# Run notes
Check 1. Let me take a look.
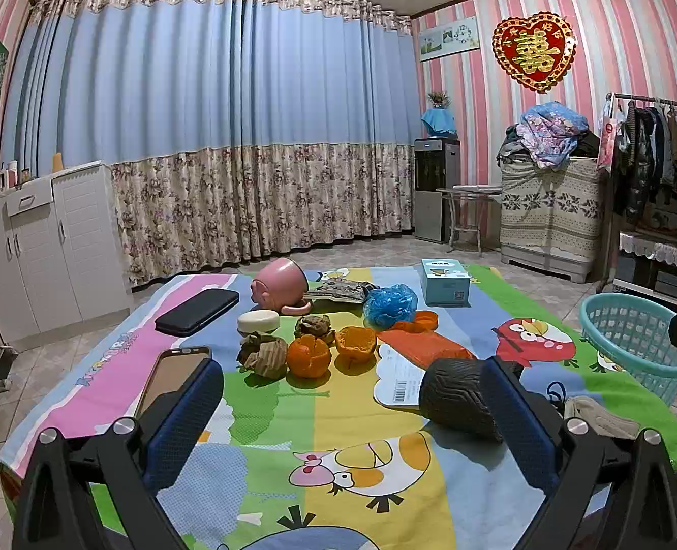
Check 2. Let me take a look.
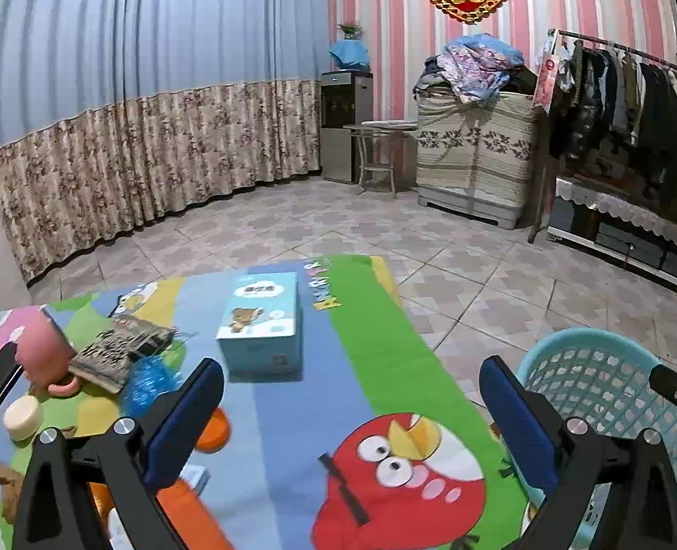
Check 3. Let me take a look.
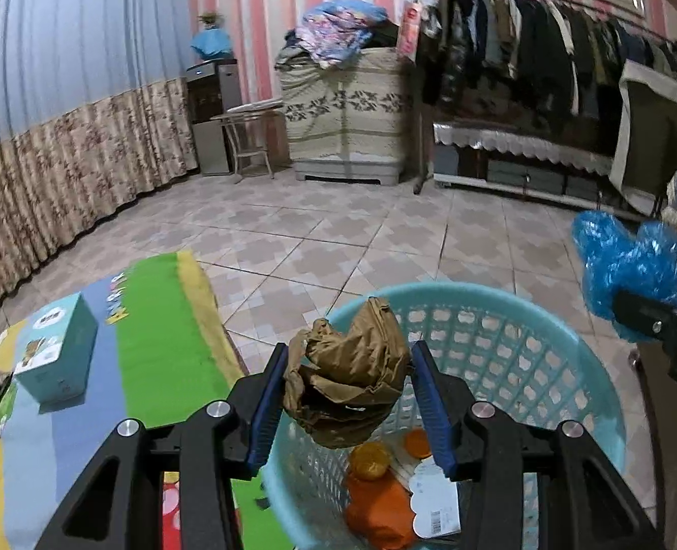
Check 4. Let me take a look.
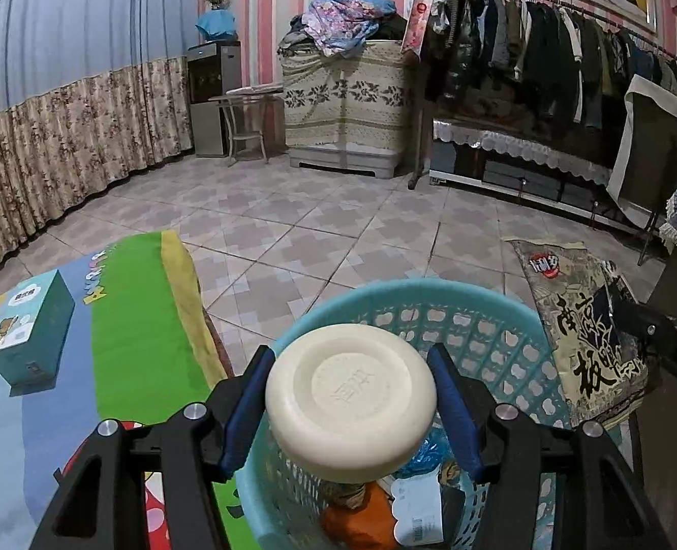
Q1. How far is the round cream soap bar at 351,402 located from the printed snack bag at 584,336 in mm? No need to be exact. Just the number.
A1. 123

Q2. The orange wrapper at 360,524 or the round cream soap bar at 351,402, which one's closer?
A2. round cream soap bar

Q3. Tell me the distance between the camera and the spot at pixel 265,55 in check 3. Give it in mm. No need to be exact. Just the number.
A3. 2084

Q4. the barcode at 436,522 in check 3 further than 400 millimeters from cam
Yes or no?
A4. no

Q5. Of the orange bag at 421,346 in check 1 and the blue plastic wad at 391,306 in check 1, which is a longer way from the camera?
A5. blue plastic wad

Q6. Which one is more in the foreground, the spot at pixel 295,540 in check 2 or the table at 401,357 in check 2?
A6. spot at pixel 295,540 in check 2

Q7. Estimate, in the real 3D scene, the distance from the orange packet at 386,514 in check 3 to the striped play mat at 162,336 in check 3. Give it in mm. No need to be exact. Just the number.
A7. 290

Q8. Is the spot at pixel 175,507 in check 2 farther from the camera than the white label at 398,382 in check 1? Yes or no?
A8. no

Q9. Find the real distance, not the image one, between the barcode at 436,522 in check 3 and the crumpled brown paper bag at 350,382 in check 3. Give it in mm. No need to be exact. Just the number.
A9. 271

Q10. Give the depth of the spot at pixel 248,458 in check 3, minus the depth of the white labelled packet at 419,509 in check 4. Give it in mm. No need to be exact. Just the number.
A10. -179

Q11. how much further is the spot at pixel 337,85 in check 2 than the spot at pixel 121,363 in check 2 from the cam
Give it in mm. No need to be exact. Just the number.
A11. 2144

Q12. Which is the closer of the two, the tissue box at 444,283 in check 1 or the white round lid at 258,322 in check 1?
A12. white round lid

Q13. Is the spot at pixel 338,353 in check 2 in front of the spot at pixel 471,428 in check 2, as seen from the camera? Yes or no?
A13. no

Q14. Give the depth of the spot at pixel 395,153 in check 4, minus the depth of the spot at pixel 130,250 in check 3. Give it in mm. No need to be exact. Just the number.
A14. 283

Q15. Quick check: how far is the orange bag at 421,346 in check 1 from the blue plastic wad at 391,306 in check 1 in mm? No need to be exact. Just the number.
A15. 95

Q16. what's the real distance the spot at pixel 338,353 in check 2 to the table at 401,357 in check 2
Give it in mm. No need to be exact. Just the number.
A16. 62

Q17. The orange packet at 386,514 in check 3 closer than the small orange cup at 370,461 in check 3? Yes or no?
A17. yes

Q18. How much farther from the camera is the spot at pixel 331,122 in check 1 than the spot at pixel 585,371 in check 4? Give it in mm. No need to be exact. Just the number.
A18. 2501

